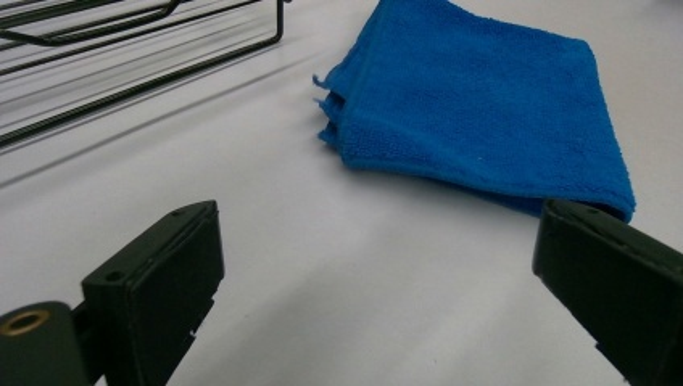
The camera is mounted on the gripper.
Operator: Range to the point at x=329, y=42?
[A] 0.491 m
[B] 0.245 m
[C] 0.346 m
[D] 0.173 m
Robot: B
Operator: I'd like the distance from the camera to the point at x=493, y=288.
[A] 0.149 m
[B] 1.288 m
[C] 0.306 m
[D] 0.627 m
Robot: A
Operator: I'm wondering how far the point at x=593, y=174 is from the point at x=252, y=119.
[A] 0.175 m
[B] 0.058 m
[C] 0.101 m
Robot: A
Operator: Guess how far the point at x=113, y=198 is from the lens.
[A] 0.157 m
[B] 0.254 m
Robot: A
Operator: What's the range from the camera to the point at x=252, y=119?
[A] 0.278 m
[B] 0.398 m
[C] 0.136 m
[D] 0.194 m
Robot: D
Operator: How much is the distance from the point at x=113, y=198 to the point at x=493, y=288?
[A] 0.088 m
[B] 0.173 m
Robot: B
Operator: What's the distance to the point at x=593, y=174 from the camera position?
[A] 0.165 m
[B] 0.317 m
[C] 0.086 m
Robot: A
Operator: Tell me whether the point at x=643, y=242 is closer to the camera than the point at x=92, y=166.
[A] No
[B] Yes
Robot: B
